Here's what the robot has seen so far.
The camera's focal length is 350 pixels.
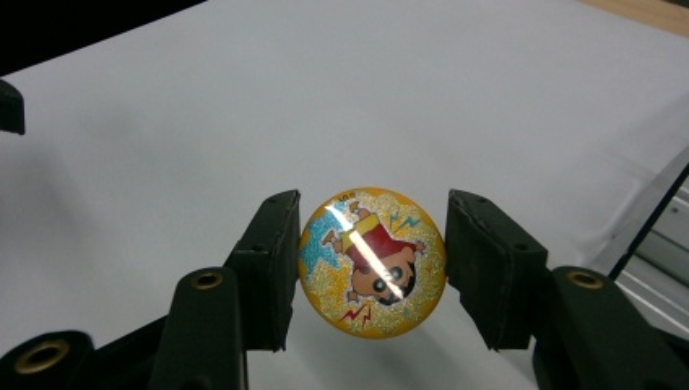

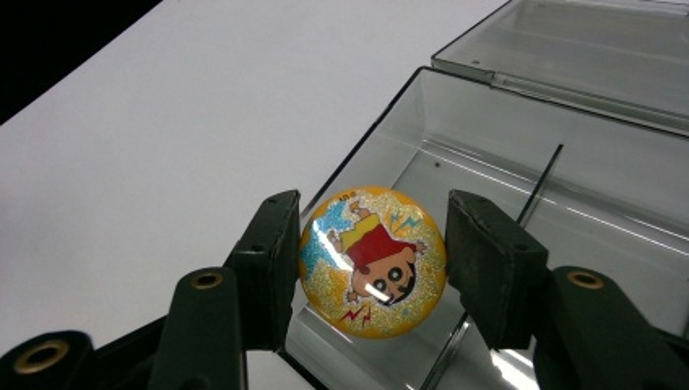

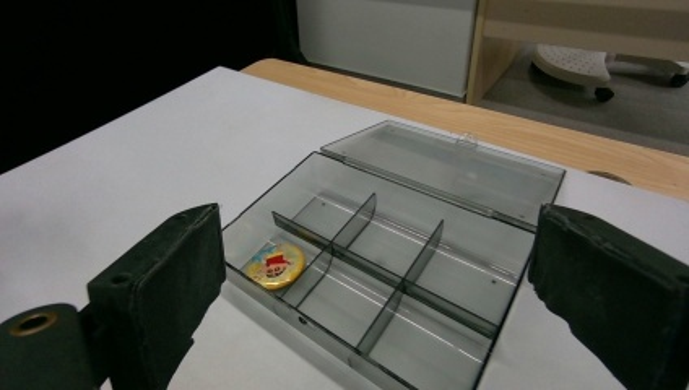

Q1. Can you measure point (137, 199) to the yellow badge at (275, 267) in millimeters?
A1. 186 mm

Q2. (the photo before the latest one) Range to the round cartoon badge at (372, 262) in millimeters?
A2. 87 mm

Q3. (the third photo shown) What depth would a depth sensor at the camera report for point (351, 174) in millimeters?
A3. 292 mm

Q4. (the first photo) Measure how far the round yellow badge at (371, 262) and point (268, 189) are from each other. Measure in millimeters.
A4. 109 mm

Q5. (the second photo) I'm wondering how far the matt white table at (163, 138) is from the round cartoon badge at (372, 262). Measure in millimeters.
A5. 214 mm

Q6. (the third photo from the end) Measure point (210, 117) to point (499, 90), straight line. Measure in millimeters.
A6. 183 mm

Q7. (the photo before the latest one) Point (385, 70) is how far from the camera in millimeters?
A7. 224 mm

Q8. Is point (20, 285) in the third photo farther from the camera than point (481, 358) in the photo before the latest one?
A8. yep

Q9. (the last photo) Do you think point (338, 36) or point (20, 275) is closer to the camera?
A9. point (20, 275)

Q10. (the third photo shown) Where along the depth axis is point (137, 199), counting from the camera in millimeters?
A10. 351 mm

